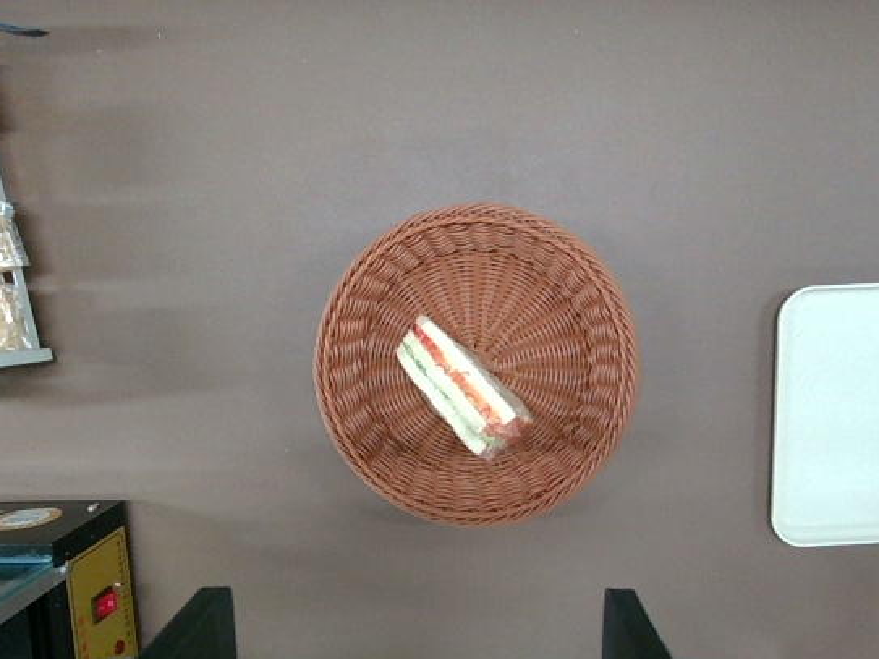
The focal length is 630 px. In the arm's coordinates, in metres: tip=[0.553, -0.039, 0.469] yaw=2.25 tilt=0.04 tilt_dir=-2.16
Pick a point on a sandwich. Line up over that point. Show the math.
Sandwich: pixel (462, 386)
Going straight down, the gripper lands at: (459, 405)
Error right in the image: about 0.003 m
Error up in the image: about 0.016 m
Image right, in the arm's axes = (cos(yaw), sin(yaw)) = (cos(2.25), sin(2.25)) = (-0.628, 0.778)
Image up, in the arm's axes = (-sin(yaw), cos(yaw)) = (-0.778, -0.628)
Move = error right * image right + error up * image up = 0.003 * (-0.628, 0.778) + 0.016 * (-0.778, -0.628) = (-0.014, -0.008) m
Goal = tip + move = (0.553, -0.039) + (-0.014, -0.008) = (0.539, -0.047) m
Distance to move = sqrt((-0.014)^2 + (-0.008)^2) = 0.016 m
Lined up already (within 0.02 m)? 0.016 < 0.02, so yes
